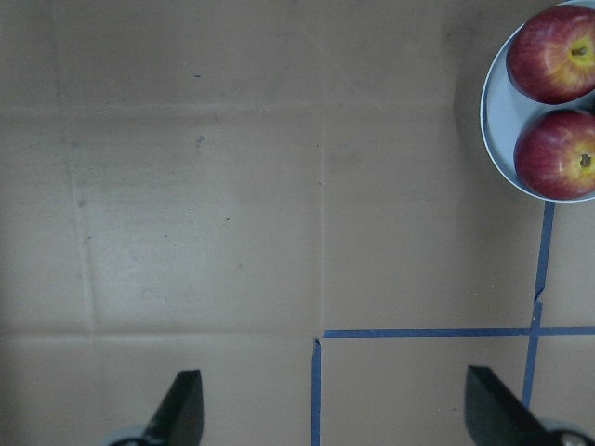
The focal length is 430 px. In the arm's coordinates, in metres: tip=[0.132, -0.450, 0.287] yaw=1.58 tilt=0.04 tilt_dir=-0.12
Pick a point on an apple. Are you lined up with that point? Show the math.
Apple: pixel (554, 149)
Where the gripper would land: (313, 237)
Gap right in the picture ≈ 0.204 m
Gap up in the picture ≈ 0.083 m
Picture right, in the arm's axes = (cos(yaw), sin(yaw)) = (cos(1.58), sin(1.58)) = (-0.009, 1.000)
Picture up, in the arm's axes = (-sin(yaw), cos(yaw)) = (-1.000, -0.009)
Move = gap right × picture right + gap up × picture up = 0.204 × (-0.009, 1.000) + 0.083 × (-1.000, -0.009) = (-0.085, 0.203) m
New position = tip + move = (0.132, -0.450) + (-0.085, 0.203) = (0.047, -0.247) m
Distance to move = √((-0.085)² + 0.203²) = 0.220 m
Lined up (within 0.02 m)? 0.220 ≥ 0.02, so no
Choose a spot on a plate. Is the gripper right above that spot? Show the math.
Plate: pixel (505, 111)
Where the gripper would land: (313, 237)
Gap right in the picture ≈ 0.185 m
Gap up in the picture ≈ 0.120 m
Picture right, in the arm's axes = (cos(yaw), sin(yaw)) = (cos(1.58), sin(1.58)) = (-0.009, 1.000)
Picture up, in the arm's axes = (-sin(yaw), cos(yaw)) = (-1.000, -0.009)
Move = gap right × picture right + gap up × picture up = 0.185 × (-0.009, 1.000) + 0.120 × (-1.000, -0.009) = (-0.122, 0.184) m
New position = tip + move = (0.132, -0.450) + (-0.122, 0.184) = (0.010, -0.266) m
Distance to move = √((-0.122)² + 0.184²) = 0.221 m
Lined up (within 0.02 m)? 0.221 ≥ 0.02, so no
